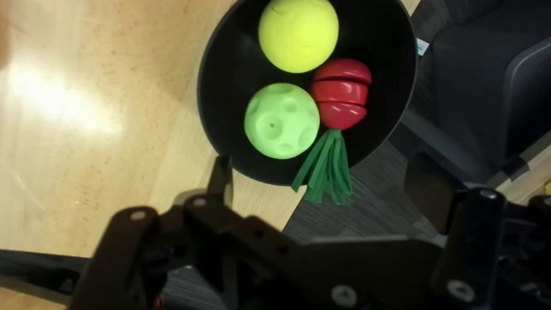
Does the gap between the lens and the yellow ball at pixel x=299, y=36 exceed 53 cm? no
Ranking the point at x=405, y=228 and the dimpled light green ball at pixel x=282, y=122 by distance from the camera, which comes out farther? the point at x=405, y=228
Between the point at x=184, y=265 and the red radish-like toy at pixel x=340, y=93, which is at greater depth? the red radish-like toy at pixel x=340, y=93
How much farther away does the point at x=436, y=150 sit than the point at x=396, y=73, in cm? 81.3 cm
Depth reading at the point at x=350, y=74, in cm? 25.7 cm
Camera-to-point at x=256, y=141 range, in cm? 25.6 cm
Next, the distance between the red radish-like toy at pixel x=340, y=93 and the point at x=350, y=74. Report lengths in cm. 1.7 cm
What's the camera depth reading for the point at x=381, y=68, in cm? 27.5 cm
